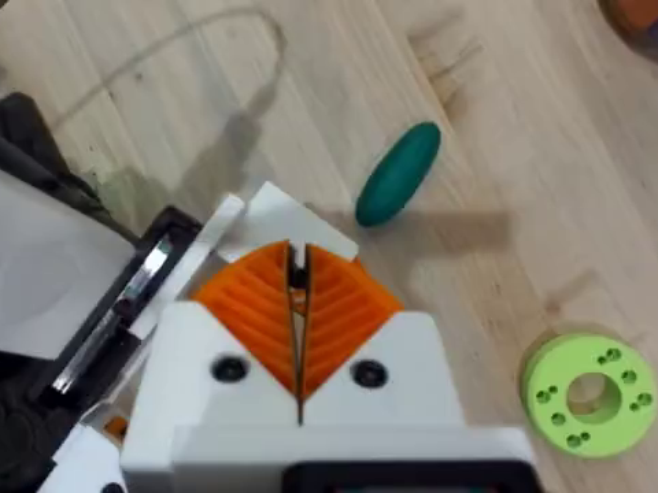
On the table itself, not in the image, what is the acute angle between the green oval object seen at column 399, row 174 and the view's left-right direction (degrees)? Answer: Approx. 54°
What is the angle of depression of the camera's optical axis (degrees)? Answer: Approx. 86°
